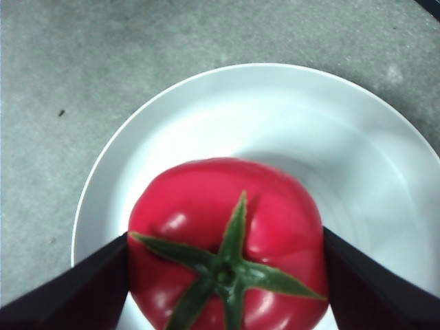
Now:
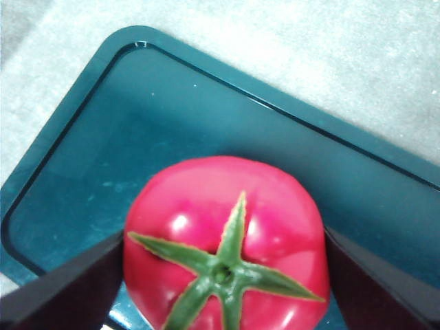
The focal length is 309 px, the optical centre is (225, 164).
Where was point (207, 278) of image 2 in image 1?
moved
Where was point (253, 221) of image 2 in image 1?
moved
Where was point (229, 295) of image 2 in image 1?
moved
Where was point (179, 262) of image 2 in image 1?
moved
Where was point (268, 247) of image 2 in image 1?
moved
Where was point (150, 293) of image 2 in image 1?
moved
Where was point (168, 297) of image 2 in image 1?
moved
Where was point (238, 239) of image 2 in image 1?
moved
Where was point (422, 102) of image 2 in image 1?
out of view
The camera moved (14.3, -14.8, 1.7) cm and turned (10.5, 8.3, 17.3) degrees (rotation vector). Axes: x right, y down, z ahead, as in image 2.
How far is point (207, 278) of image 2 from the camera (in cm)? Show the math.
Match in image 1: it moved, so can't triangulate
Estimated depth ≈ 8.8 cm
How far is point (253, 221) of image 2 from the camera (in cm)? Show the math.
Match in image 1: it moved, so can't triangulate
Estimated depth ≈ 9.2 cm
